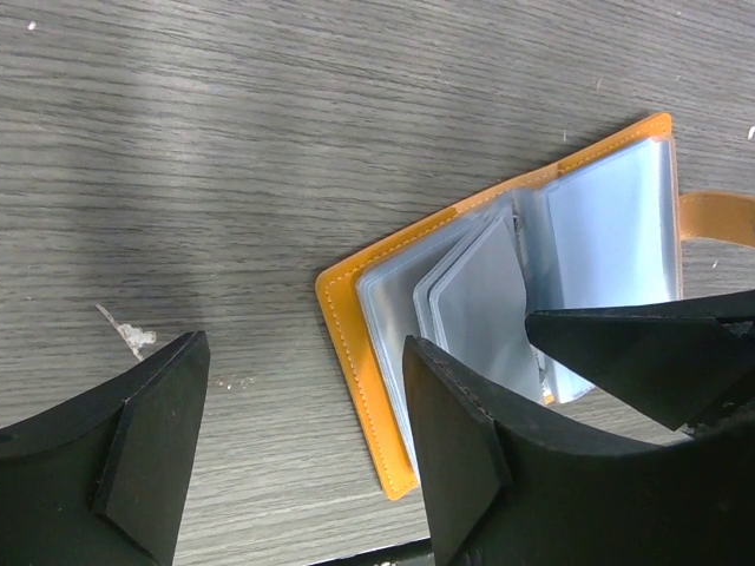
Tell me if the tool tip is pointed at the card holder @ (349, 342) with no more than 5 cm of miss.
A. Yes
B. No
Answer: A.
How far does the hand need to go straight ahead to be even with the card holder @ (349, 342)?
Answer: 1.4 cm
